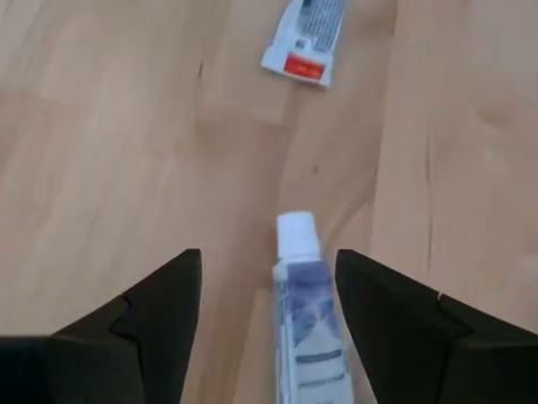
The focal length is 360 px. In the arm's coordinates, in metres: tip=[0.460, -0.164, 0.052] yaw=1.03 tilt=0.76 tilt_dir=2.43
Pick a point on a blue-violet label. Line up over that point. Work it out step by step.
Blue-violet label: at (308, 326)
Where the gripper would land: (245, 293)
Offset right in the image ≈ 0.020 m
Offset up in the image ≈ -0.015 m
Image right, in the arm's axes = (cos(yaw), sin(yaw)) = (cos(1.03), sin(1.03)) = (0.515, 0.857)
Image up, in the arm's axes = (-sin(yaw), cos(yaw)) = (-0.857, 0.515)
Move = offset right × image right + offset up × image up = 0.020 × (0.515, 0.857) + (-0.015) × (-0.857, 0.515) = (0.023, 0.009) m
New position = tip + move = (0.460, -0.164) + (0.023, 0.009) = (0.483, -0.155) m
Distance to move = √(0.023² + 0.009²) = 0.025 m
Lined up already (within 0.02 m)? 0.025 ≥ 0.02, so no
